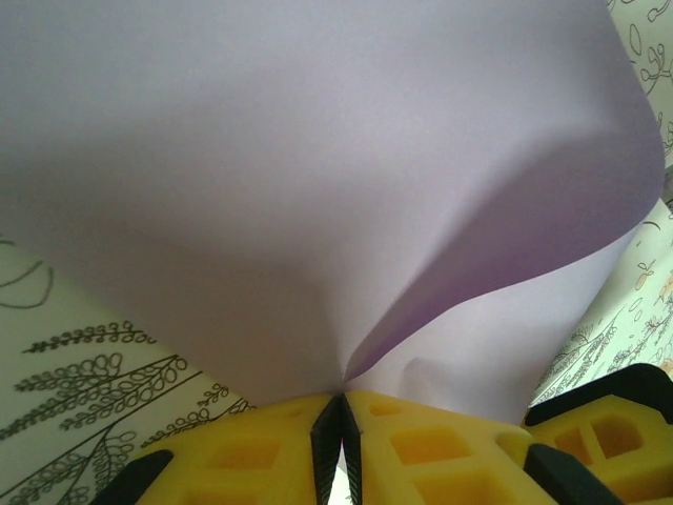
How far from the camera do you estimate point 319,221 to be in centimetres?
7.3

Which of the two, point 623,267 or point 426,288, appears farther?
point 623,267

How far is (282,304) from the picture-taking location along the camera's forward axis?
0.074 meters

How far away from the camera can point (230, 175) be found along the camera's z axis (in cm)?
6.2

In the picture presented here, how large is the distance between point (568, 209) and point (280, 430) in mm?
102

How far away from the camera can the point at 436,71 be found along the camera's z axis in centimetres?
7.7

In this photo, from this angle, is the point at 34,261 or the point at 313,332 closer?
the point at 34,261

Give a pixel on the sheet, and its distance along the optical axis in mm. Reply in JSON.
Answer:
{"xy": [315, 189], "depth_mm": 71}

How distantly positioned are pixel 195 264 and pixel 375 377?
52 millimetres

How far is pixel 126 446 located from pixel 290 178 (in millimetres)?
52

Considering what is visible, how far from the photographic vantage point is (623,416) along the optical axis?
0.071 metres

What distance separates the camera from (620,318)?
178 millimetres

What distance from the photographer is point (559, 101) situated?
102 mm

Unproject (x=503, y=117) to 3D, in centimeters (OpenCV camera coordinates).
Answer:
(3.7, -3.1, 9.2)

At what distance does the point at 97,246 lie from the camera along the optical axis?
5.5 cm

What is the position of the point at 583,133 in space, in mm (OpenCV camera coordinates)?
(67, -33, 113)

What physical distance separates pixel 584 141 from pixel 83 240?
12.3 centimetres

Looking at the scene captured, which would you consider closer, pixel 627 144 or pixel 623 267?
pixel 627 144
